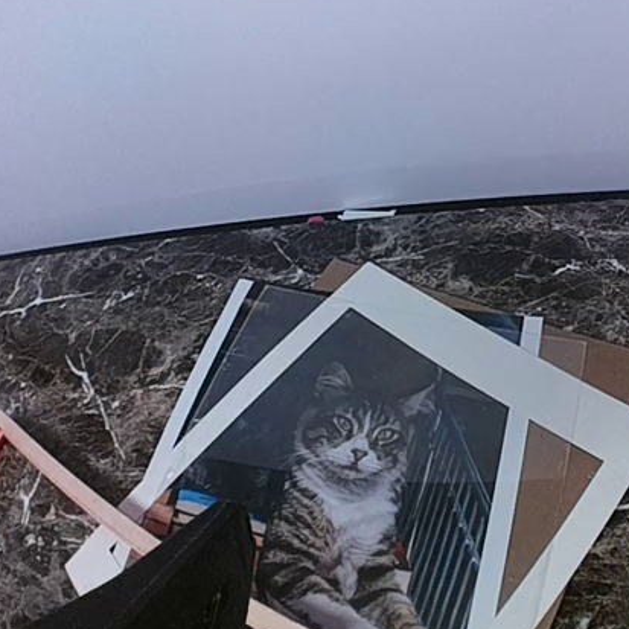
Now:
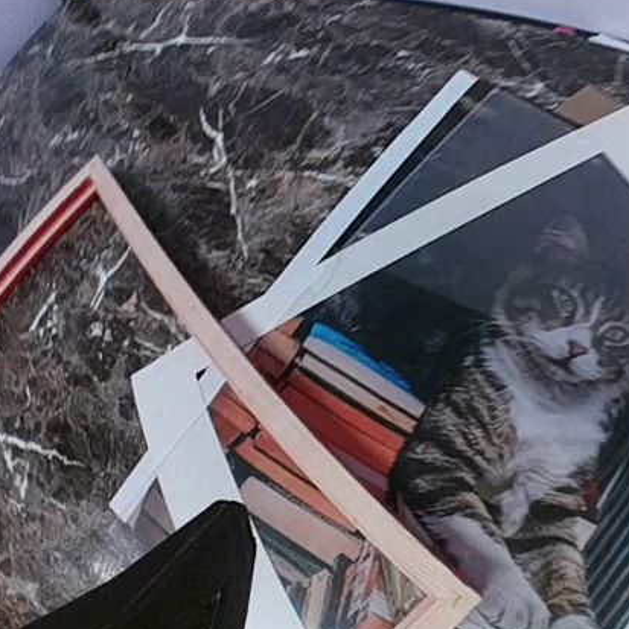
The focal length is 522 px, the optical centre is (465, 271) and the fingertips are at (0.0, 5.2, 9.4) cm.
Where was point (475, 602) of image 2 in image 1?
out of view
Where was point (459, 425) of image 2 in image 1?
[292, 531]
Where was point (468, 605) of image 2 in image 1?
out of view
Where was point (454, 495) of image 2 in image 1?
[303, 580]
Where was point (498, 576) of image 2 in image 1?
out of view
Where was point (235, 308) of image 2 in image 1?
[125, 496]
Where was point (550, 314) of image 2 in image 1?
[335, 435]
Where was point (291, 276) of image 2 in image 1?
[157, 462]
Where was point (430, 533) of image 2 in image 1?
[295, 612]
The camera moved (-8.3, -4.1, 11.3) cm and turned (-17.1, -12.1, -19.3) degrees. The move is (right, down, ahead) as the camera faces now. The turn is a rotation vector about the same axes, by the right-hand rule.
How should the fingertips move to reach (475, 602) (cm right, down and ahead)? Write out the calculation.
Match in image 1: out of view, so can't triangulate
Depth by eye ≈ 21.0 cm
Right of the camera ≈ 0.5 cm
Down from the camera ≈ 15.4 cm
From the fingertips = (right, down, depth) - fingertips = (0.5, 15.4, 21.0) - (0.0, 5.2, 9.4) = (0.5, 10.2, 11.6) cm
Would closing now pinch that exact spot? no
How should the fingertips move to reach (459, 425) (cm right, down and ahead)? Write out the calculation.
Match in image 1: (292, 531)
Lens distortion: too large to triangulate
Depth by eye ≈ 27.2 cm
Right of the camera ≈ -0.3 cm
Down from the camera ≈ 8.3 cm
From the fingertips = (right, down, depth) - fingertips = (-0.3, 8.3, 27.2) - (0.0, 5.2, 9.4) = (-0.3, 3.1, 17.8) cm
Would closing now pinch that exact spot? no
